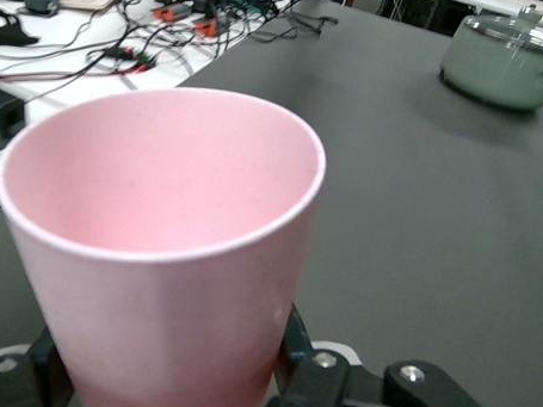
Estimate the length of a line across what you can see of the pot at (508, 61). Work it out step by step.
True span ~ 21.8 cm
Opposite edges: (491, 103), (534, 7)
Span in pixels = sqrt((534 - 491)**2 + (103 - 7)**2) = 105 px
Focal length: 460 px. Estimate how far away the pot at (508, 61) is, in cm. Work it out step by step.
Distance from the camera = focal length * true span / span in pixels = 460 * 21.8 / 105 = 95.5 cm
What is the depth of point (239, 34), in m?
1.086
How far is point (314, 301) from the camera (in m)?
0.451
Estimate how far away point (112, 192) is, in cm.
13.8
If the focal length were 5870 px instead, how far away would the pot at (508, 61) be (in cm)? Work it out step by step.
Distance from the camera = focal length * true span / span in pixels = 5870 * 21.8 / 105 = 1218.7 cm
